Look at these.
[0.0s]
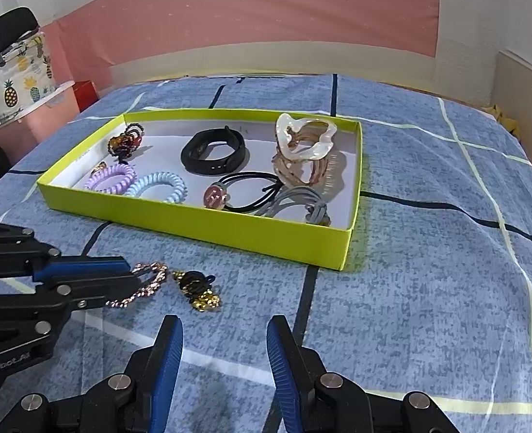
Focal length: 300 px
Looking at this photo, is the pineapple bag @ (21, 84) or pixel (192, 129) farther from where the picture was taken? pineapple bag @ (21, 84)
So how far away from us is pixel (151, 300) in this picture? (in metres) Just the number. 0.163
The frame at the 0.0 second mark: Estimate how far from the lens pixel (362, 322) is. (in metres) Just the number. 0.149
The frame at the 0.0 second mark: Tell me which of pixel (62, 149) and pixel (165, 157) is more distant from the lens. pixel (62, 149)
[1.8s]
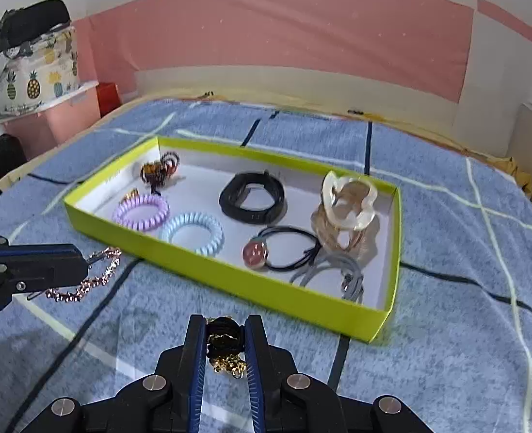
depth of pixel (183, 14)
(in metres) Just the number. 1.248
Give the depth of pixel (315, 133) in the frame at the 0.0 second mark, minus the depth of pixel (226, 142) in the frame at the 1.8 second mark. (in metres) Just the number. -0.153
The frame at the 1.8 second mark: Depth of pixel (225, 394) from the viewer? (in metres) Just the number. 0.142
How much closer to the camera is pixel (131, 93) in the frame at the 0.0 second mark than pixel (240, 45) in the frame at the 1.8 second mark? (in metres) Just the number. 0.785
